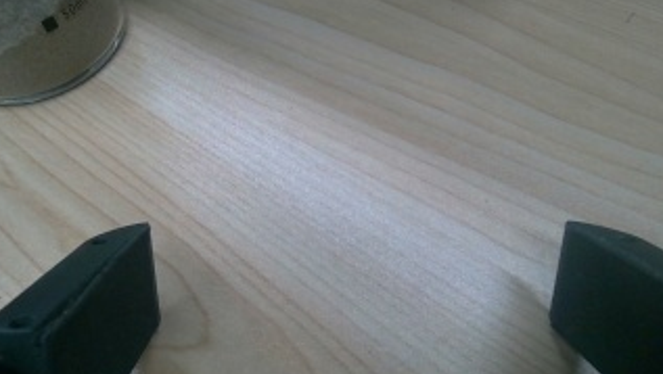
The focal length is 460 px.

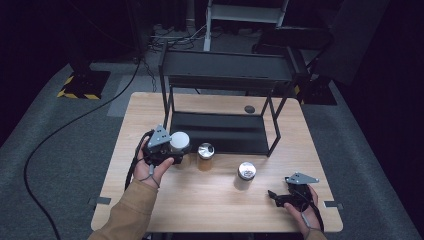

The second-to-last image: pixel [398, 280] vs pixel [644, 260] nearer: pixel [644, 260]
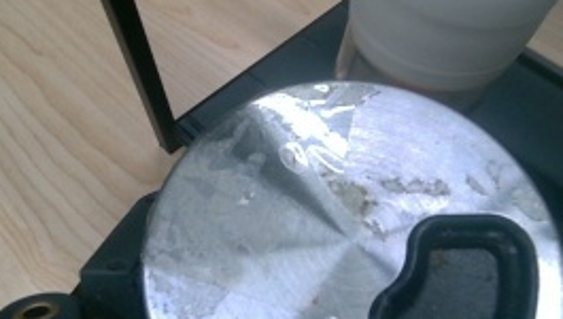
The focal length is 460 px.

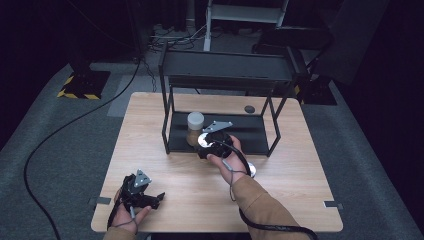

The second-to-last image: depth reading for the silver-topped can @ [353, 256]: 2.7 inches
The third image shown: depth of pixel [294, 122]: 3.0 inches
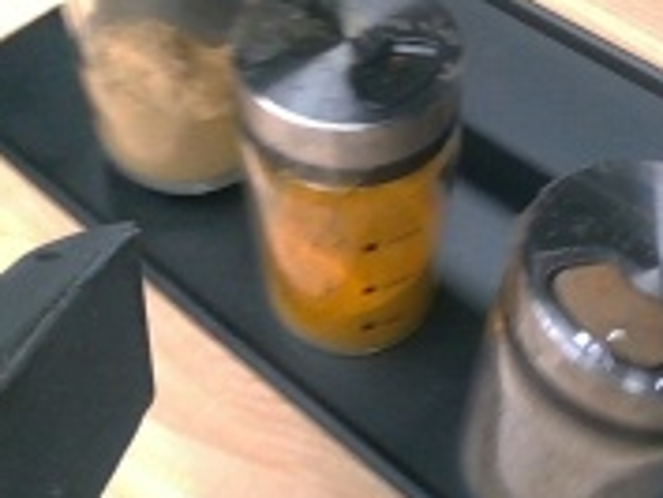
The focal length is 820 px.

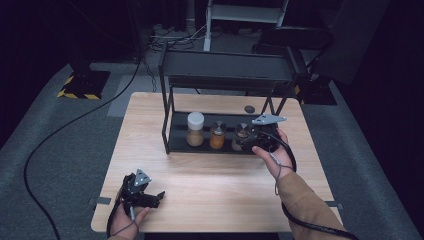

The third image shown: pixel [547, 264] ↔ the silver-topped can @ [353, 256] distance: 1.1 inches
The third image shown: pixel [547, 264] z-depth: 2.7 inches
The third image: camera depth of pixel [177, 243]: 2.7 inches
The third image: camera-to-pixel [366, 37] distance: 5.5 inches
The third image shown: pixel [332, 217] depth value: 2.8 inches
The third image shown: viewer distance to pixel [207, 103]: 10.5 inches
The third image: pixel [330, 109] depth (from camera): 3.1 inches
